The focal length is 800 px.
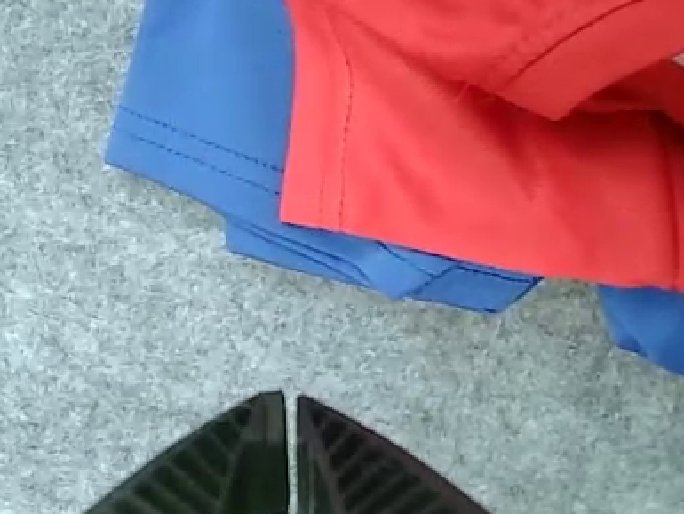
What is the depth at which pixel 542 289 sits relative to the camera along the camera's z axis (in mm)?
226

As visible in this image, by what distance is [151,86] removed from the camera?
219mm

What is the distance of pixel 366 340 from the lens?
236mm

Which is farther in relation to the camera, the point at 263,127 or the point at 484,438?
the point at 484,438

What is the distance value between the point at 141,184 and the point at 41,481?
106 mm

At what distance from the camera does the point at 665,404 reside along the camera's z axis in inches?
9.03

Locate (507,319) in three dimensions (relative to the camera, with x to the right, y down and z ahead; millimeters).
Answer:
(47, 18, 229)

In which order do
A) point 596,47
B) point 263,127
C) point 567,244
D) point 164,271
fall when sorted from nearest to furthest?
1. point 596,47
2. point 567,244
3. point 263,127
4. point 164,271

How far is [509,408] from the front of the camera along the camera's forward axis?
0.23m

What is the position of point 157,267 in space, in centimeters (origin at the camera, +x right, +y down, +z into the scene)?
(-5.5, 0.3, 23.8)

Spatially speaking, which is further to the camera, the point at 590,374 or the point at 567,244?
the point at 590,374

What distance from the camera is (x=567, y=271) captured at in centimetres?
18.5

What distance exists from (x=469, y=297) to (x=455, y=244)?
0.02 meters

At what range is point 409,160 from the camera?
0.20 meters

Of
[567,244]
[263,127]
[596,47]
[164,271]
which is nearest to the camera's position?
[596,47]

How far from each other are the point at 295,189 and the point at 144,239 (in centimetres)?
5.4

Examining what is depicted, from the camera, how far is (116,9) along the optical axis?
8.73 inches

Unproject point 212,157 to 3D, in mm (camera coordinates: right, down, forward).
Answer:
(-35, -27, 218)

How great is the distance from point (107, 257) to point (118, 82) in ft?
0.17

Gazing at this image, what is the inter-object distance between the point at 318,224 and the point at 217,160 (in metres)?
0.03

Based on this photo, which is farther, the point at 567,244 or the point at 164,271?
the point at 164,271

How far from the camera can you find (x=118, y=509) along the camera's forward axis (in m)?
0.10

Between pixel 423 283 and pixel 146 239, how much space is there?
0.09 metres
